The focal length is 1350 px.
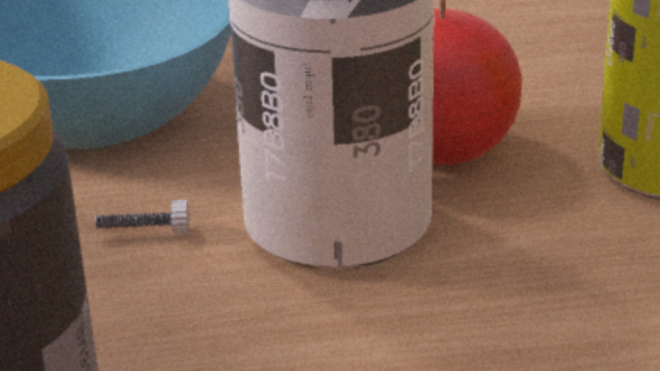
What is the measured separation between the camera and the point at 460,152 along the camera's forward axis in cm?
56.5

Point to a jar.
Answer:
(333, 78)

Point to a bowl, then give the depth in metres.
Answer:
(92,36), 0.671 metres

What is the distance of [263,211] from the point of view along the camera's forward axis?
1.694 feet

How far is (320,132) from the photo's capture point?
0.485 m

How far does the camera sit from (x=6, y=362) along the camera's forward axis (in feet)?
1.217

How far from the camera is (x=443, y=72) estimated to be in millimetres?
549

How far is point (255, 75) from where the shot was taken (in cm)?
48.7

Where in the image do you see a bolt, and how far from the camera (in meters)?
(151, 219), 0.542 meters

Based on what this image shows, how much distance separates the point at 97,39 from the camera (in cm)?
67.1

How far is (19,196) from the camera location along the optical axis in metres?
0.358
